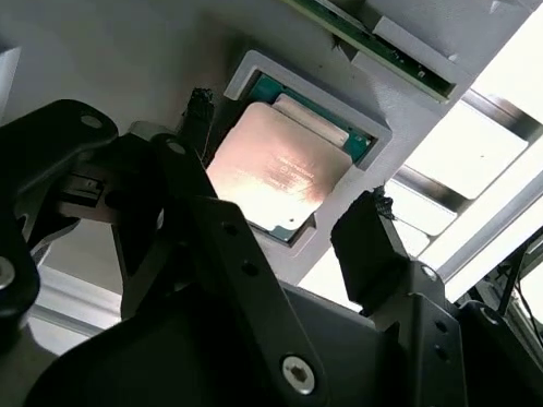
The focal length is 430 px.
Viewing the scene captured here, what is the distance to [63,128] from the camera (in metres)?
0.093

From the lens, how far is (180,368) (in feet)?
0.208

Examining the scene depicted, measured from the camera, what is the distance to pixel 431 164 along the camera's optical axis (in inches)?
7.02

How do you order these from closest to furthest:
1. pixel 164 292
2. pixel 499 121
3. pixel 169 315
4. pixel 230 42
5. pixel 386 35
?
1. pixel 169 315
2. pixel 164 292
3. pixel 386 35
4. pixel 230 42
5. pixel 499 121

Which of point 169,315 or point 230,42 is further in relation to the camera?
point 230,42

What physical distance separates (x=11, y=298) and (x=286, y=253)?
0.142m

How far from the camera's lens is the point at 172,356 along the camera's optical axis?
6.4 cm

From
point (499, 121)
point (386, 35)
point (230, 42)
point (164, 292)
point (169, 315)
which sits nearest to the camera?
point (169, 315)

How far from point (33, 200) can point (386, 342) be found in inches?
2.94

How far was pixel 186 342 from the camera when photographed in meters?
0.068

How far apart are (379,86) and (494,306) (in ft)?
3.542

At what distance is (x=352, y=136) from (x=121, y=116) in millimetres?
84

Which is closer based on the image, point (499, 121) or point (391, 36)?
point (391, 36)

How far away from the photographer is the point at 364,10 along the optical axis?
0.136 meters

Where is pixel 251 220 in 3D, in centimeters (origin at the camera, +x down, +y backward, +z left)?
(0.7, -16.7, 0.8)

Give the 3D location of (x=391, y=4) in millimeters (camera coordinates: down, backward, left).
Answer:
(-63, -136, -38)

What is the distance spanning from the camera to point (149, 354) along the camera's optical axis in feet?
0.206

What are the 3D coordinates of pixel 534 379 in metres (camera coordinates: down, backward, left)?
(0.037, -0.095, -0.056)

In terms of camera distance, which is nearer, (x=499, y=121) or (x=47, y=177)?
(x=47, y=177)

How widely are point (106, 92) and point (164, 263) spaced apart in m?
0.084

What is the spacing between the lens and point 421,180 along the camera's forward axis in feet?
0.603

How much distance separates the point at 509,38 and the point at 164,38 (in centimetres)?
11.5

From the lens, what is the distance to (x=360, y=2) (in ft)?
0.444
